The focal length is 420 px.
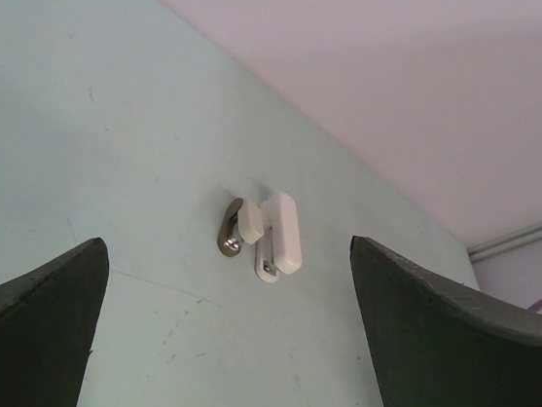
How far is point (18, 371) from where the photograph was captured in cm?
8.3

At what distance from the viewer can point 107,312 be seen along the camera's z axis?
31.4 cm

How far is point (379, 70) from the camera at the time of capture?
64.3 centimetres

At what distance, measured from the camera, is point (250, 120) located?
1.918 ft

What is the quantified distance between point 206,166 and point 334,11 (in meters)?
0.285

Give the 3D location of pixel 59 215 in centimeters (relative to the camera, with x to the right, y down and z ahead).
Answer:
(-16.8, 1.0, 31.8)

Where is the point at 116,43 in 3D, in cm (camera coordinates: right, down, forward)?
(-17.5, -18.1, 45.3)

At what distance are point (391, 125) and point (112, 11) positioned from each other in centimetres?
47.7

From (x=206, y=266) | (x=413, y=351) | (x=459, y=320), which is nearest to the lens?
(x=459, y=320)

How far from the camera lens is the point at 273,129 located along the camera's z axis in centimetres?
62.1

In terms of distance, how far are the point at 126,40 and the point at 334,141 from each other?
41.0 cm

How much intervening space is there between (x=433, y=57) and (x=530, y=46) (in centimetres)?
12.7

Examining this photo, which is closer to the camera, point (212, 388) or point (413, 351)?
point (413, 351)

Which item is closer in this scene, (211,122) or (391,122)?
(211,122)

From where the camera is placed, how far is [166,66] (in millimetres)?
500

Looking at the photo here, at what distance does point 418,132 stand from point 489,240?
412 millimetres

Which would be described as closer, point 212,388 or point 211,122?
point 212,388

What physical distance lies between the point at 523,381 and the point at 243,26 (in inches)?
23.40

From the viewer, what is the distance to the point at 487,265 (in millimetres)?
1018

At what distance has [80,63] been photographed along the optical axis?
1.319ft

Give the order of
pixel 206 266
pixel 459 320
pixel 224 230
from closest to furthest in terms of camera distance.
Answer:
pixel 459 320 → pixel 206 266 → pixel 224 230

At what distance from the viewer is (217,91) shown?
558 millimetres

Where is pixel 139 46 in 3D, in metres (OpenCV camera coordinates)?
(-0.157, -0.187, 0.480)
